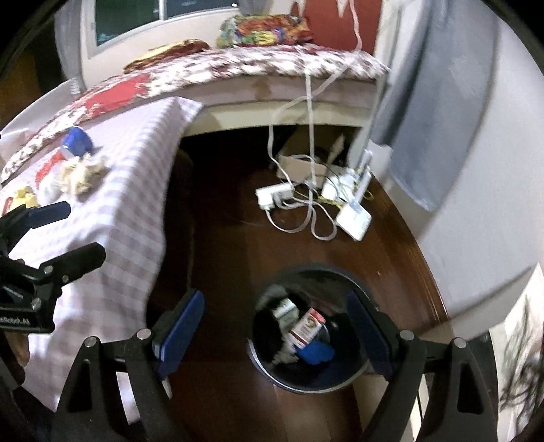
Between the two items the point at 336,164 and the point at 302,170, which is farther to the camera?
the point at 336,164

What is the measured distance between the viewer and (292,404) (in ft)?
1.35

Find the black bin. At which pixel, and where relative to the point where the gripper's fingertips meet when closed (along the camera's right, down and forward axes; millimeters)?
(352, 375), offset (128, 199, 142)

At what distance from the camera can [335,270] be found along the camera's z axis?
38.2cm

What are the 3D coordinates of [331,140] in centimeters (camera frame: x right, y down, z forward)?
(27.4, -45.0, 91.2)

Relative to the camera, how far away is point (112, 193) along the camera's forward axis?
0.699ft

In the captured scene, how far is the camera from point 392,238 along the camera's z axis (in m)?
0.72

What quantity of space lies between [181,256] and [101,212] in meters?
0.38

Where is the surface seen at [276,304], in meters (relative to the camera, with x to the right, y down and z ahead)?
(0.005, 0.158, 0.451)

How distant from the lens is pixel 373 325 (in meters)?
0.08

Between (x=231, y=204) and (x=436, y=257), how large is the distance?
2.538 ft

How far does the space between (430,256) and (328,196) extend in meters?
0.45

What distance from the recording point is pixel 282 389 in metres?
0.44

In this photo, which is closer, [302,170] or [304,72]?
[304,72]

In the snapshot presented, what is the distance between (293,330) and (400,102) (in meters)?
0.65

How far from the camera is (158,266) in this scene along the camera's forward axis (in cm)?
25.9

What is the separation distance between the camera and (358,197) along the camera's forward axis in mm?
750

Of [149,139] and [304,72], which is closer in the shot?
[149,139]
